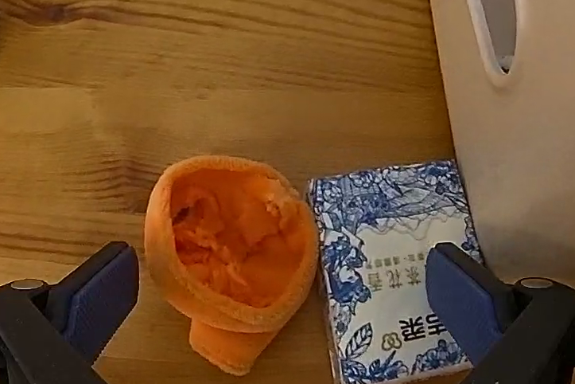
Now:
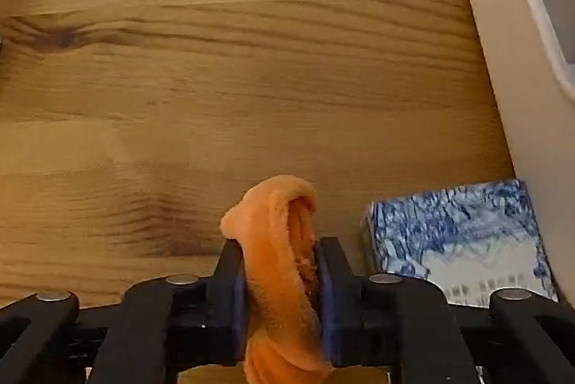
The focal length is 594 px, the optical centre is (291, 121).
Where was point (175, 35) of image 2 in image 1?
[155, 14]
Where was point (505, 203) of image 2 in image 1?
[436, 182]
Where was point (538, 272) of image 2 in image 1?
[467, 246]
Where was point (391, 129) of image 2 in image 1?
[345, 108]
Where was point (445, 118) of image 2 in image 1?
[397, 101]
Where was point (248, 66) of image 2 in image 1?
[219, 45]
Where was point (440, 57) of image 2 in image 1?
[398, 45]
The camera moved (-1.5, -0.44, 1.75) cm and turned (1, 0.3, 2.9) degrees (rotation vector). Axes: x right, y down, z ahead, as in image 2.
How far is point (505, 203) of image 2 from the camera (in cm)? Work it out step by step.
Same point in image 1: (436, 182)
Lens distortion: too large to triangulate
Estimated depth ≈ 15.6 cm
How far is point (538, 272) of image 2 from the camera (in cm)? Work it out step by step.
Same point in image 1: (467, 246)
Lens distortion: too large to triangulate
Estimated depth ≈ 14.7 cm
